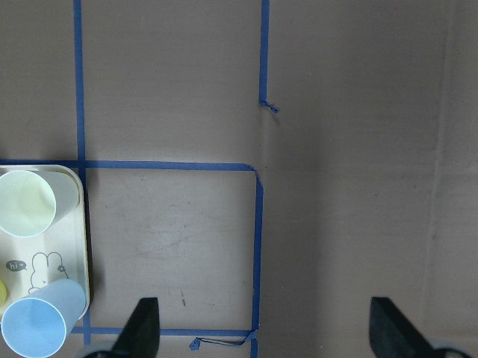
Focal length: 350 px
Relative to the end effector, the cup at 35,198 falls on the left.
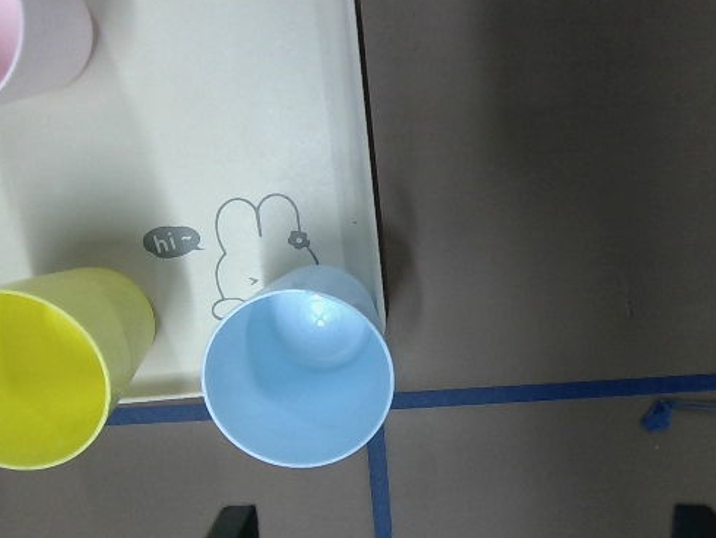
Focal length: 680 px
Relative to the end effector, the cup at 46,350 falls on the left.
